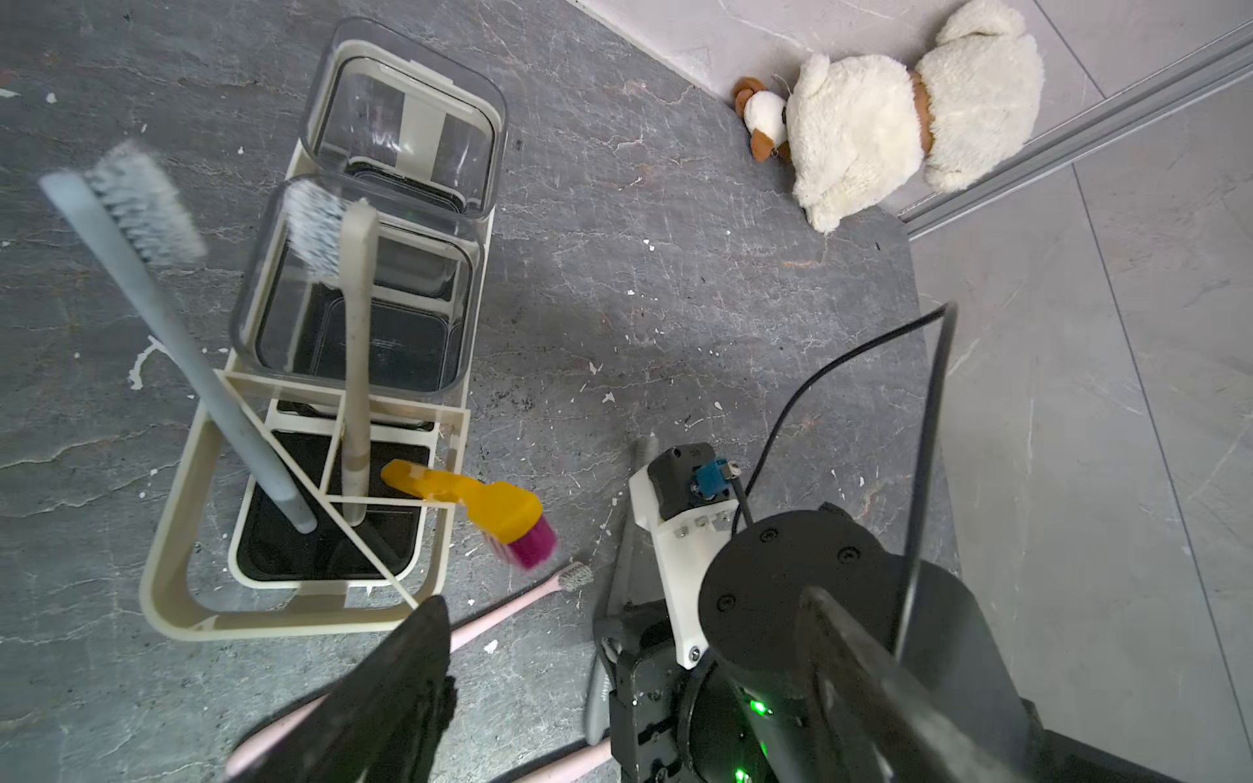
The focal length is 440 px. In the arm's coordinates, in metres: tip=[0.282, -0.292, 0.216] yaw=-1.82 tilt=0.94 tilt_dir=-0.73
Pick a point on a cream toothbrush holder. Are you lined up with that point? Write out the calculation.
Cream toothbrush holder: at (177, 541)
Spot straight below the gripper: (443, 567)
Error right in the image ≈ -0.097 m
Error up in the image ≈ 0.015 m
Image right, in the arm's axes = (cos(yaw), sin(yaw)) = (cos(-1.82), sin(-1.82)) = (-0.247, -0.969)
Image up, in the arm's axes = (-sin(yaw), cos(yaw)) = (0.969, -0.247)
Move = error right · image right + error up · image up = -0.097 · (-0.247, -0.969) + 0.015 · (0.969, -0.247) = (0.038, 0.090) m
Goal = tip + move = (0.282, -0.292) + (0.038, 0.090) = (0.320, -0.202) m
Length of the move = √(0.038² + 0.090²) = 0.098 m
Lined up (within 0.02 m)? 0.098 ≥ 0.02, so no
